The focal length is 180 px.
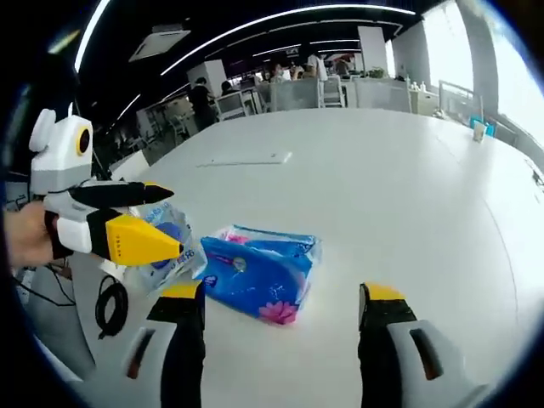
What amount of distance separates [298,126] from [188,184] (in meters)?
0.416

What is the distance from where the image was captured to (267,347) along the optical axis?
129 millimetres

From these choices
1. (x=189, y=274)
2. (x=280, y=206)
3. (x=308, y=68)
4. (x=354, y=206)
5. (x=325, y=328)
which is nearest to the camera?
(x=325, y=328)

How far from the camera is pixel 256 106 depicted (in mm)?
3326

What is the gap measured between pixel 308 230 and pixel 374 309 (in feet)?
0.532

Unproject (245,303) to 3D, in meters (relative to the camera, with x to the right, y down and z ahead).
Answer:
(-0.036, 0.099, 0.161)

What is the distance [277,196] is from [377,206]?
0.161 meters

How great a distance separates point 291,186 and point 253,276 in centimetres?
17.8

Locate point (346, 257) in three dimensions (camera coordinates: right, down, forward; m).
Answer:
(0.075, 0.057, 0.188)

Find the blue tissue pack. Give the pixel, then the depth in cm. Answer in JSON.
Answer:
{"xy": [262, 274], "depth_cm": 18.0}

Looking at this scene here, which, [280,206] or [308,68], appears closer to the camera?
[280,206]

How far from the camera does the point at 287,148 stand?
0.450m

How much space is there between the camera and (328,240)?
0.211 m

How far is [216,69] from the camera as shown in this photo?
365.3 centimetres

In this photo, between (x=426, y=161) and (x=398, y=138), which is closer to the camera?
(x=426, y=161)

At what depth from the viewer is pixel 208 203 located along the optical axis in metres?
0.328

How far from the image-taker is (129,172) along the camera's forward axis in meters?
1.459

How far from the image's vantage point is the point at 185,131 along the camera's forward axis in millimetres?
3665
